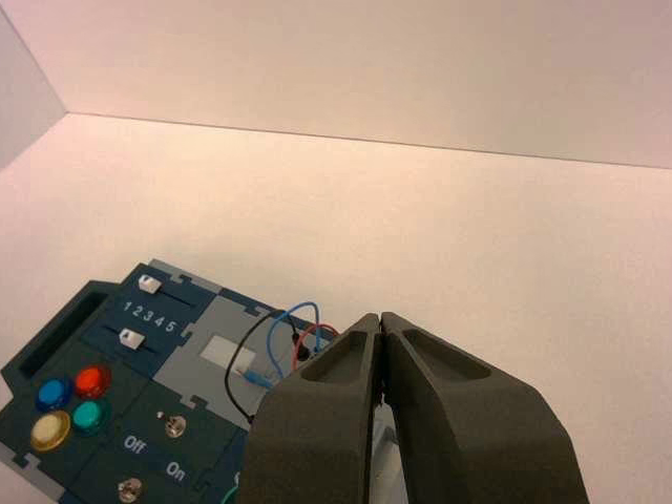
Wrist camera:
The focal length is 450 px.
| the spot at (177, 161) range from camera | 76.1cm |
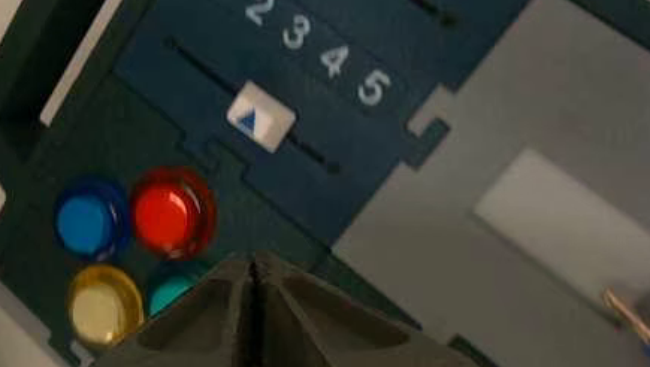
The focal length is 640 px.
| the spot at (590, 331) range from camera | 19.7cm |
